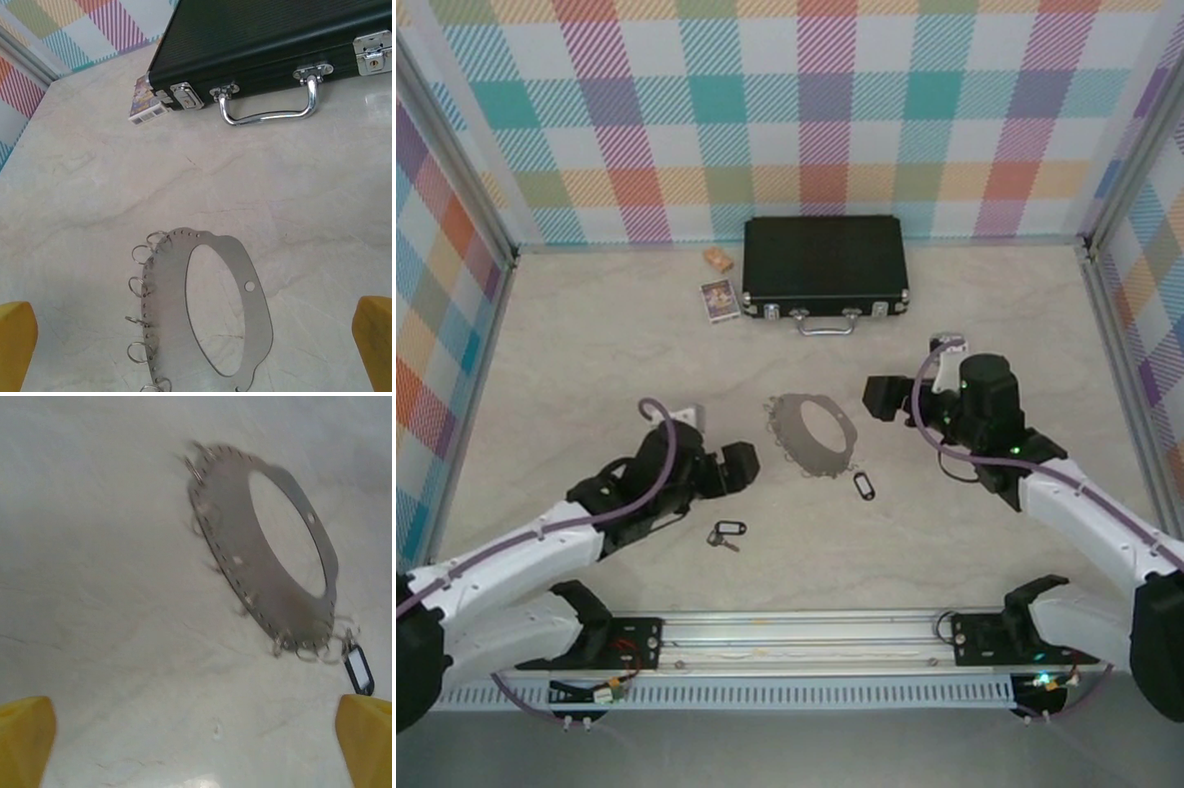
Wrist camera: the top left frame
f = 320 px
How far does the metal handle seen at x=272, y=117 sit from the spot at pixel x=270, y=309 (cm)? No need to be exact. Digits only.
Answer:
19
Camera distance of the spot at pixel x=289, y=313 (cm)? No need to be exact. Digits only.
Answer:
24
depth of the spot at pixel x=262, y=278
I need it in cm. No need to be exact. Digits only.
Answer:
26
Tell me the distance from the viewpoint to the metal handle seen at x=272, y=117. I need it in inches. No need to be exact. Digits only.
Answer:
13
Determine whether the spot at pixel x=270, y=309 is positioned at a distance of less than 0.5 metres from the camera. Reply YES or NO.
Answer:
YES
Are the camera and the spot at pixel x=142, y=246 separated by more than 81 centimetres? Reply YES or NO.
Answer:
NO
